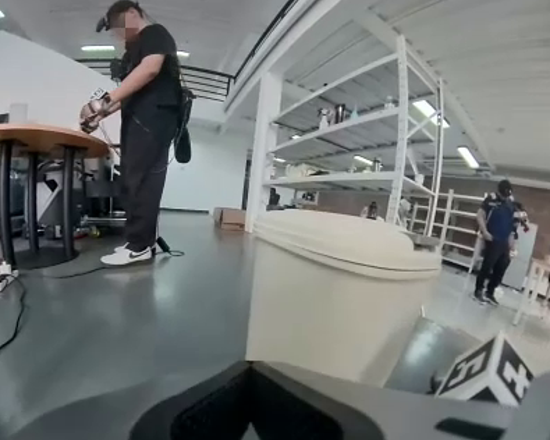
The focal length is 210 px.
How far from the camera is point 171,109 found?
1.097 meters

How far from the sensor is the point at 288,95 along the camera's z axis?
11.508ft

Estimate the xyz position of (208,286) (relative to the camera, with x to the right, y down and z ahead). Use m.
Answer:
(-0.335, 0.331, 0.981)

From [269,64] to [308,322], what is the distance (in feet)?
11.063

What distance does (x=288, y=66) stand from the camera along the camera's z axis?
2.628 m

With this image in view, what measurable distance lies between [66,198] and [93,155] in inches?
15.56

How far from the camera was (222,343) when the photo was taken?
1.840ft

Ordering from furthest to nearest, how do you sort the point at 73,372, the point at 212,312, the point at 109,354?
the point at 212,312
the point at 109,354
the point at 73,372

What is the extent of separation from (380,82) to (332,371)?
6.652 feet

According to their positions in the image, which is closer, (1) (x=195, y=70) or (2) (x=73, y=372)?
(2) (x=73, y=372)

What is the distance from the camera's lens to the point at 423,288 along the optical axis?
221 millimetres

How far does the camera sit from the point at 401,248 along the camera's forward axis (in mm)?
193

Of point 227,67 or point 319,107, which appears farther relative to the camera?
point 227,67

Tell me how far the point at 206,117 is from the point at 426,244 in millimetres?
5354

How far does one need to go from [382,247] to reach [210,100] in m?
5.512

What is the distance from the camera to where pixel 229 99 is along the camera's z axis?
4253mm

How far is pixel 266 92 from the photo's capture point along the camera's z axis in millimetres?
2799

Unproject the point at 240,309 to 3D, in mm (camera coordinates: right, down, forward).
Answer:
(-138, 366, 794)

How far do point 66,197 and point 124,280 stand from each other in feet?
2.447

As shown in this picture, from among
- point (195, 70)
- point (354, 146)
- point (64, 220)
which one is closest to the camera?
point (64, 220)

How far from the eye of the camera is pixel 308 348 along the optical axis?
23.3 cm

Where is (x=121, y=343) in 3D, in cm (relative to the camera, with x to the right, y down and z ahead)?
(-44.0, 34.6, 43.9)

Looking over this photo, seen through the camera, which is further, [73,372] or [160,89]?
[160,89]
